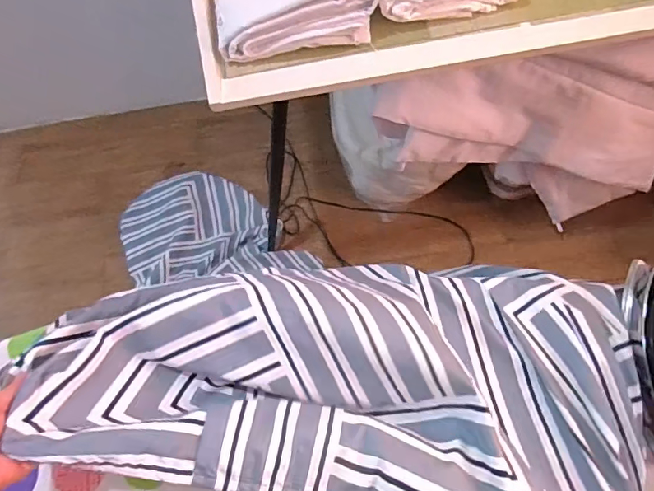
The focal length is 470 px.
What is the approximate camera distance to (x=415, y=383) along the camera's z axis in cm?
51.4

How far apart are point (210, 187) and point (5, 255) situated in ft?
2.162

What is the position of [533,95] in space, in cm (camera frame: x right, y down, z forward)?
(39.4, -28.7, 87.3)

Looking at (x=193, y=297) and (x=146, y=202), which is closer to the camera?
(x=193, y=297)

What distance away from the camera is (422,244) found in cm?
135.8

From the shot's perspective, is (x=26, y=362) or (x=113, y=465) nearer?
(x=113, y=465)

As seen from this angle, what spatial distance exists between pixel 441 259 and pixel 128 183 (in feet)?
3.197

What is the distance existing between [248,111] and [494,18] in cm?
93.7

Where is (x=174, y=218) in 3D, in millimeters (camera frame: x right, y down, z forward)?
(-439, -80, 1348)

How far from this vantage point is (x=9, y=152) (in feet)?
4.777

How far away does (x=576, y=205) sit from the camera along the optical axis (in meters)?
1.193

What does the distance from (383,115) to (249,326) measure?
528mm

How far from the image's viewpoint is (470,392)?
484 mm

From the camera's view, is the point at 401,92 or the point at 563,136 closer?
the point at 401,92

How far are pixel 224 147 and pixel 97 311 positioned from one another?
3.308 feet

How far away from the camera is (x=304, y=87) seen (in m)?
0.685

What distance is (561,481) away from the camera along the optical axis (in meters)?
0.514

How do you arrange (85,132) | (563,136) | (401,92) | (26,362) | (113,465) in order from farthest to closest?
(85,132) > (563,136) > (401,92) > (26,362) > (113,465)

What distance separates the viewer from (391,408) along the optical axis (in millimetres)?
518

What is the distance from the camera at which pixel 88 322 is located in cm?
54.8

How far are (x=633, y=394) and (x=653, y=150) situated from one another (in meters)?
0.694

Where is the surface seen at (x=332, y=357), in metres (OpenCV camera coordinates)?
(0.007, 0.122, 0.519)

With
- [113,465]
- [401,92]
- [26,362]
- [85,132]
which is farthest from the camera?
[85,132]
